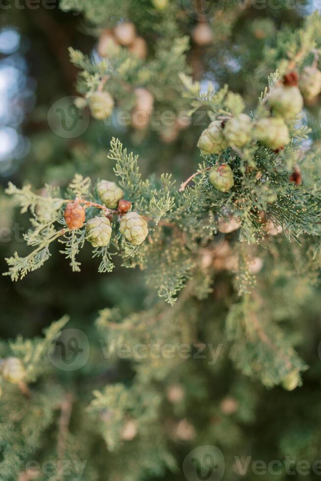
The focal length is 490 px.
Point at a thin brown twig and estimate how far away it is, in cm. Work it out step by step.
Pixel: (189, 179)
Opposite edges: (178, 189), (209, 167)
Span in pixels = √((209 - 178)² + (189 - 167)²) = 38 px
Real span ≈ 3.1 cm
Distance from the camera = focal length · real span / span in pixels = 490 · 3.1 / 38 = 40.0 cm
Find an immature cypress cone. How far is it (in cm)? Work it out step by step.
Pixel: (271, 132)
Opposite edges: (254, 124), (289, 141)
Span in pixels = √((289 - 254)² + (141 - 124)²) = 39 px
Real span ≈ 2.8 cm
Distance from the camera = focal length · real span / span in pixels = 490 · 2.8 / 39 = 35.2 cm
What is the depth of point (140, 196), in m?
0.429
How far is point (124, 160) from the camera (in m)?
0.410
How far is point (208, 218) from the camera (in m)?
0.446
